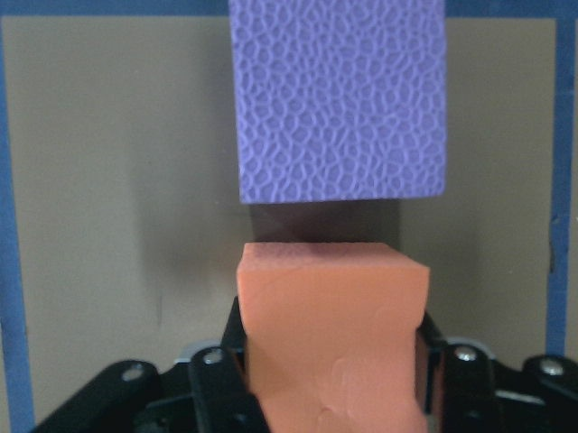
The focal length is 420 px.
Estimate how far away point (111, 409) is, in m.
0.092
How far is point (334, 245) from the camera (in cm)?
17.3
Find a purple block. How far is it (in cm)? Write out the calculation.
Location: (341, 100)
Opposite edges: (235, 102), (446, 95)
Size in the image = √((446 - 235)² + (102 - 95)²) = 211 px
Physical size ≈ 5.8 cm
Depth = focal length × physical size / size in the image = 420 × 5.8 / 211 = 11.5 cm
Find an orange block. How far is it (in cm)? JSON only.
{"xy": [329, 334], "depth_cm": 12.7}
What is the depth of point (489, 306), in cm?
19.6
